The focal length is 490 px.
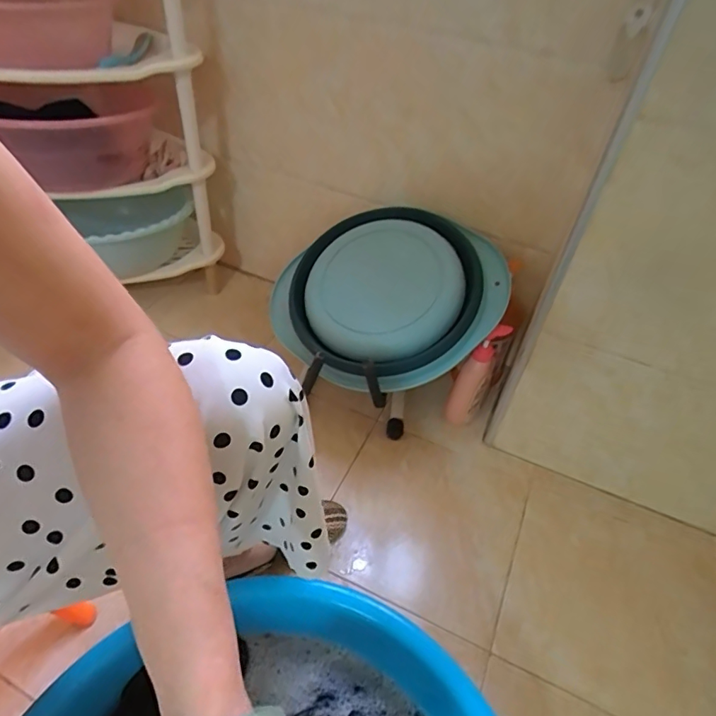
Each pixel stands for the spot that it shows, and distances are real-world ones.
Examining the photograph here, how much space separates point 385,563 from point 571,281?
0.494 meters

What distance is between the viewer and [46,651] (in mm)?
634

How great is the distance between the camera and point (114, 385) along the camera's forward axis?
0.910ft

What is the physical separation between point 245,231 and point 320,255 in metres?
0.319

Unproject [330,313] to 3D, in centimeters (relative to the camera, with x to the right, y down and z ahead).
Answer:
(-4.6, -7.5, 83.2)

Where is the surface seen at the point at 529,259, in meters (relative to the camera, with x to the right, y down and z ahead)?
(0.320, -0.184, 0.918)

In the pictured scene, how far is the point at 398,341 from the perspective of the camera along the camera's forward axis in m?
0.805

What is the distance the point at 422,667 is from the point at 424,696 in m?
0.049

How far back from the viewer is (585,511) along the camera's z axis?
0.837m

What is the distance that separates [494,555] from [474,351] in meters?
0.330

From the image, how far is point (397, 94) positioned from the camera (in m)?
0.854

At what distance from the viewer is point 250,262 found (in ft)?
3.943

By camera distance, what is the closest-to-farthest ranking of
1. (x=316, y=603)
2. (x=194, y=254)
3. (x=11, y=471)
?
1. (x=11, y=471)
2. (x=316, y=603)
3. (x=194, y=254)

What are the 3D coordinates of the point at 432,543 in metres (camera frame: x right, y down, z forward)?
(0.119, 0.296, 0.786)

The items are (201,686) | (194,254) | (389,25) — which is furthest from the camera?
(194,254)

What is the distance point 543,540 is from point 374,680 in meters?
0.385

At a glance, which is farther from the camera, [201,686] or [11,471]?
[11,471]

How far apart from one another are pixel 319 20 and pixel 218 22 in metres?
0.184

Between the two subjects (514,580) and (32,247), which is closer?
(32,247)

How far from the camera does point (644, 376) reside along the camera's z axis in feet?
2.307

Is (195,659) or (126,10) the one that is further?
(126,10)

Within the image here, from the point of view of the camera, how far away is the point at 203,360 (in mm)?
355

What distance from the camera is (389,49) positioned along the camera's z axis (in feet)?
2.749
